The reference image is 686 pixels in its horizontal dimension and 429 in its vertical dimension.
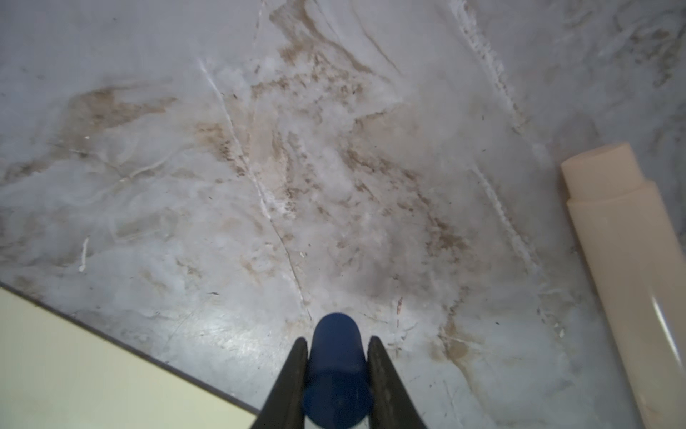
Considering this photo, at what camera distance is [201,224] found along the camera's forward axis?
0.133 metres

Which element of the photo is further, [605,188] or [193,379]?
[193,379]

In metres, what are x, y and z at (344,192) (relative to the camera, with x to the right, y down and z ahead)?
(0.004, -0.010, 0.134)

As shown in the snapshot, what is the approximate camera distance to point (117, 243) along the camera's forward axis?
0.133 metres

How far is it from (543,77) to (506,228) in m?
0.081

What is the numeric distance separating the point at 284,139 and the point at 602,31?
0.184m

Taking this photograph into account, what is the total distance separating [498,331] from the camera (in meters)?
0.141

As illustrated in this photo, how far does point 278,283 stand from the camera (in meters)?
0.136

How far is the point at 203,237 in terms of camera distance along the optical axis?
0.439 ft

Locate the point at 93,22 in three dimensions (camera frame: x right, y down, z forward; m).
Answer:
(-0.128, -0.093, 0.126)

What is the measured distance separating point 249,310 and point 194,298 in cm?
3.2

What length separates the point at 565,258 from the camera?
0.139 m

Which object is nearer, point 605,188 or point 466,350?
point 605,188

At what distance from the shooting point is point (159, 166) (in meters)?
0.131

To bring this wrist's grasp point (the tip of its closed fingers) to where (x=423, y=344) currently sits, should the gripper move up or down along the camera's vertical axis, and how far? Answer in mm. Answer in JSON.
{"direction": "down", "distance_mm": 22}

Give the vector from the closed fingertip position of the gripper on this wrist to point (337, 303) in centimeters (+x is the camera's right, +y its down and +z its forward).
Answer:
(0.1, -0.1, 4.3)

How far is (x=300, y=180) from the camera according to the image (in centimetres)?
13.3

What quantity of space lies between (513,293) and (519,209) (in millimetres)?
46

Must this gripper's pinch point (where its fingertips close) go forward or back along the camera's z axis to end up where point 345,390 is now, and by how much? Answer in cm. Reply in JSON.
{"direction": "back", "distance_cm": 2.5}

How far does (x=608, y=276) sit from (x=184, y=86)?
0.795ft

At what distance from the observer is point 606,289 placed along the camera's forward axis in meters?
0.129

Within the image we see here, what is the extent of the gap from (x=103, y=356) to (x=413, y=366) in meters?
0.175

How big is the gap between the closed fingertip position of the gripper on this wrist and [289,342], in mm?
55

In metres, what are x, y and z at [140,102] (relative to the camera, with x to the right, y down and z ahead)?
(-0.106, -0.055, 0.129)
